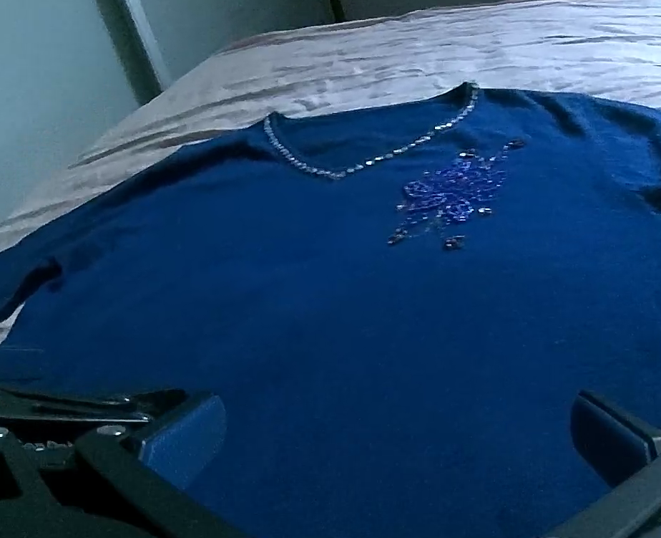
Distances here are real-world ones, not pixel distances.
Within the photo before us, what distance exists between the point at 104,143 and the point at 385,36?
16.05 inches

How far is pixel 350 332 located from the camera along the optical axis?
24.4 cm

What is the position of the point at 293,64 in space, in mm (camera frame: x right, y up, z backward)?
(-55, 275, -685)

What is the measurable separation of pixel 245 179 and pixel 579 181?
24.8cm

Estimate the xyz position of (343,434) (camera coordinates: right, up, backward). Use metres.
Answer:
(0.004, -0.065, -0.203)

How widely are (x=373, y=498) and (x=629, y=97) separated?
1.157ft

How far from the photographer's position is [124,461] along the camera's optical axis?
81 millimetres

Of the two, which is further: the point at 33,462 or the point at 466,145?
the point at 466,145

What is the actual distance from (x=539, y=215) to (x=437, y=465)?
0.497 ft

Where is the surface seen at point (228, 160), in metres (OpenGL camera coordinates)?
(-0.090, 0.094, -0.455)

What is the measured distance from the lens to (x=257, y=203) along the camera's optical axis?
0.375m

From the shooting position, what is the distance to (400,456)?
0.613ft

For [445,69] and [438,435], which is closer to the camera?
[438,435]

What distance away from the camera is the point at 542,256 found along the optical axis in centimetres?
24.2

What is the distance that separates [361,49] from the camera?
650 mm

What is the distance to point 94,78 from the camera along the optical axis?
39.69 inches

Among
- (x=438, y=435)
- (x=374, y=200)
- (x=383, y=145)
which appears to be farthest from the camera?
(x=383, y=145)

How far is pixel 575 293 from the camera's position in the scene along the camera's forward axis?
21.7 cm

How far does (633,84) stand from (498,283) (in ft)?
0.869

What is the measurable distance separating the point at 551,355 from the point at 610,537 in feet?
0.501

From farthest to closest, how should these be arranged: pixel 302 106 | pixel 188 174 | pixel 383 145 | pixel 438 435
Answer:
1. pixel 302 106
2. pixel 188 174
3. pixel 383 145
4. pixel 438 435

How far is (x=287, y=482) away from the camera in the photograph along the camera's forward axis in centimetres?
19.3

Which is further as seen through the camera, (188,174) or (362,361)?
(188,174)
